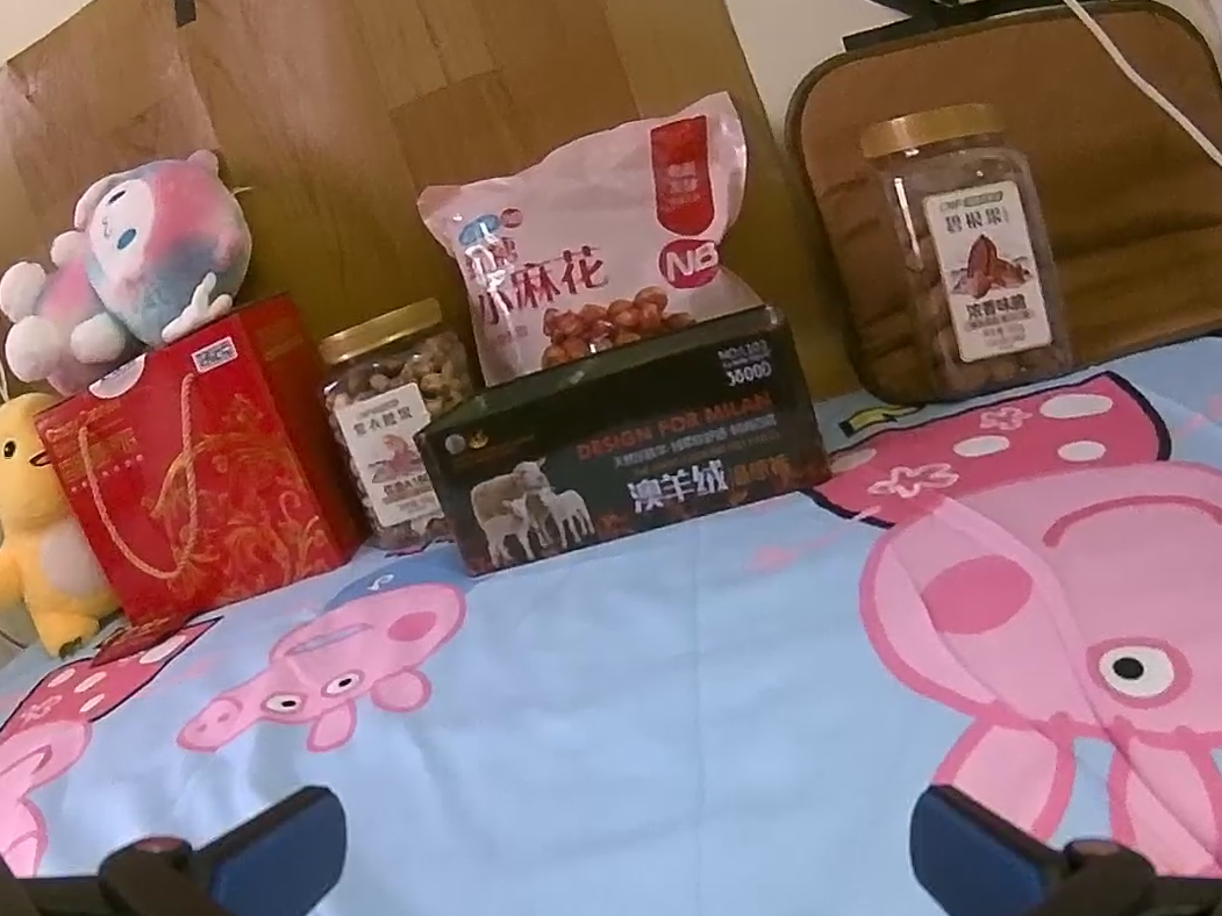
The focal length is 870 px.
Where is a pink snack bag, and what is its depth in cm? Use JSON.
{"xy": [585, 253], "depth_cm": 53.9}
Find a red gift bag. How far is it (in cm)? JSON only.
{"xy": [197, 469], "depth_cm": 54.4}
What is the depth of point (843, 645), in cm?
28.3
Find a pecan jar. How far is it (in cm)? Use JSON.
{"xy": [959, 191], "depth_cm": 41.5}
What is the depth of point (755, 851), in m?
0.217
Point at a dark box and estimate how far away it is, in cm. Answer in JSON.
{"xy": [694, 421], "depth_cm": 41.3}
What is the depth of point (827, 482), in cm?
41.7
